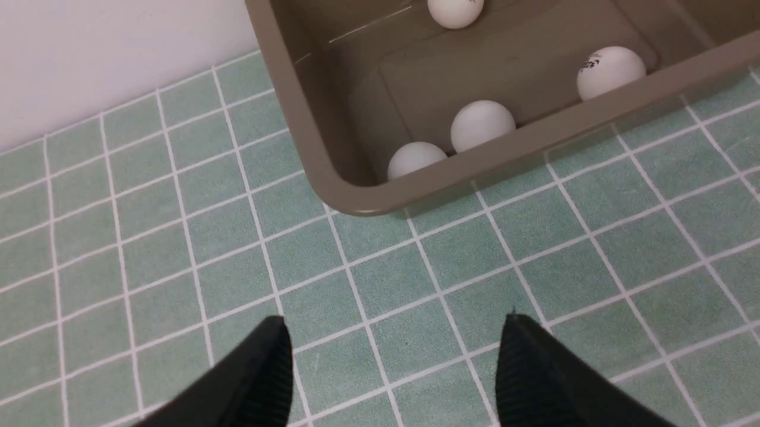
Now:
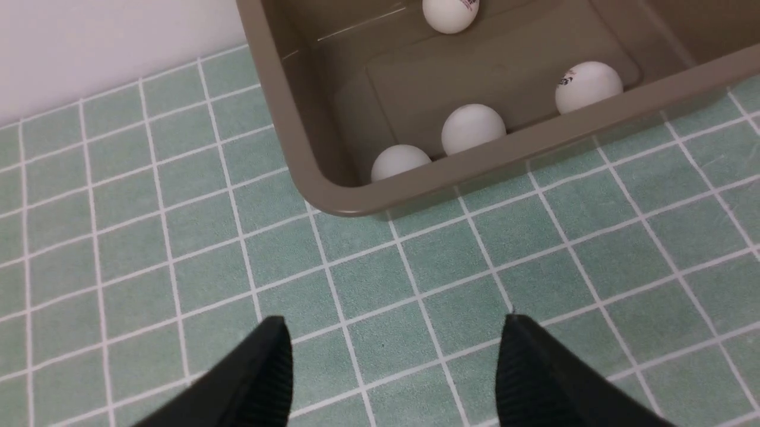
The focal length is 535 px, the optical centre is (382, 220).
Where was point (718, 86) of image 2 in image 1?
[740, 65]
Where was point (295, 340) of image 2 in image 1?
[319, 341]
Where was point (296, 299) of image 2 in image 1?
[318, 300]
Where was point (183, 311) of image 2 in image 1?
[208, 315]
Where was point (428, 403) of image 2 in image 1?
[454, 400]
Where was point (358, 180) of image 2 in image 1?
[375, 179]
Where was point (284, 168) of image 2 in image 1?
[300, 171]
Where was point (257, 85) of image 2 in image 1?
[271, 90]
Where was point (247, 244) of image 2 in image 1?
[268, 247]
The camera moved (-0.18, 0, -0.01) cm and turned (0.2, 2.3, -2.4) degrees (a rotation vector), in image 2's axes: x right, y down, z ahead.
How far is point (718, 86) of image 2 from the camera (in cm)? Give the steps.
In image 1: (740, 65)
Lens distortion: small
Corrected for the turn = (740, 65) rotated by (-0.2, -2.3, 2.4) degrees = (715, 85)
Shift in x = 715 − 718 = -3 px, too small to triangulate
Estimated depth ≈ 25.4 cm
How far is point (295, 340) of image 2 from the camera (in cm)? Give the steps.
In image 1: (319, 341)
Lens distortion: small
Corrected for the turn = (319, 341) rotated by (-0.2, -2.3, 2.4) degrees = (292, 340)
Shift in x = 292 − 295 = -3 px, too small to triangulate
Estimated depth ≈ 31.6 cm
